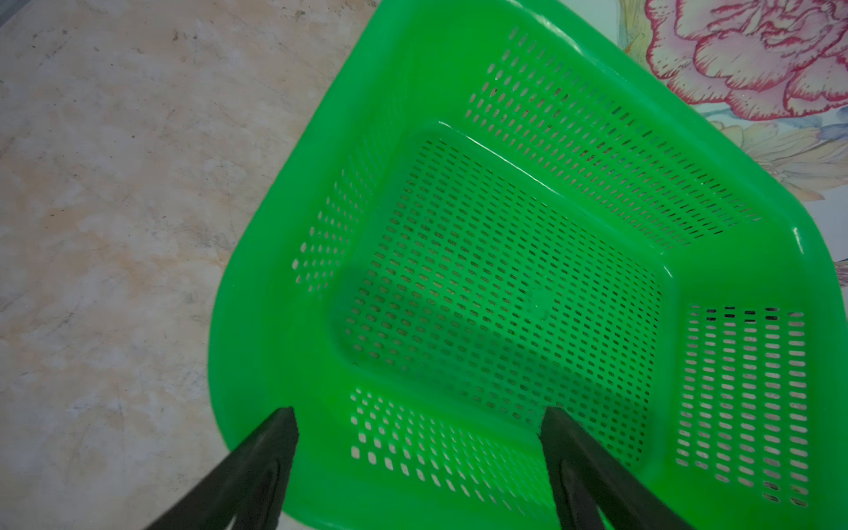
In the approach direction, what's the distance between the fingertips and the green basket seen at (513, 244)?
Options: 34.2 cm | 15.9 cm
15.9 cm

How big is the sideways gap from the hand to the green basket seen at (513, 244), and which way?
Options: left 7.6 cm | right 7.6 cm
right 7.6 cm

